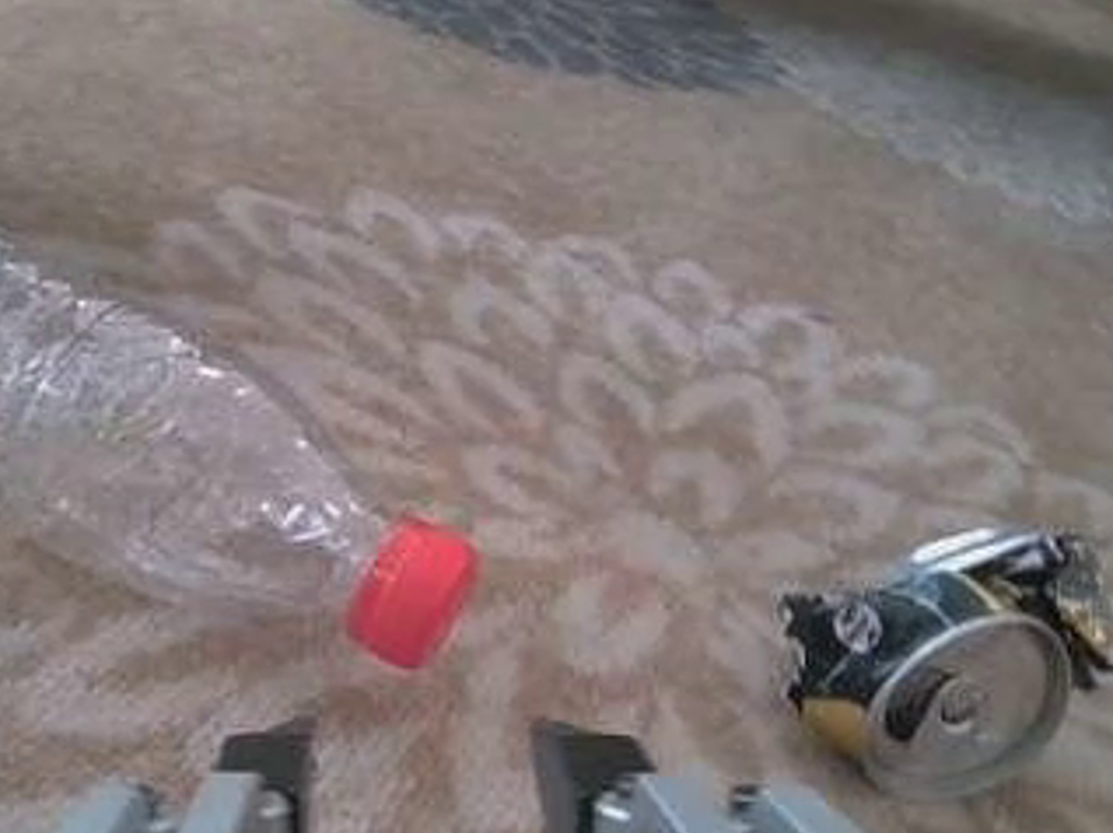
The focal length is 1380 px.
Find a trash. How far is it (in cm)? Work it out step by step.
Pixel: (932, 670)
Opposite edges: (807, 718), (1104, 614)
Span in pixels = √((1104 − 807)² + (718 − 614)²) = 315 px
Real span ≈ 7.7 cm
Distance = focal length × real span ÷ span in pixels = 1380 × 7.7 ÷ 315 = 33.7 cm
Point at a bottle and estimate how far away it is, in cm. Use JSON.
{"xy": [47, 397], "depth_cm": 30.1}
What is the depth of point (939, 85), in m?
0.973
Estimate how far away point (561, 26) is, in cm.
85.3
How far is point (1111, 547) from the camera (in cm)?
46.9
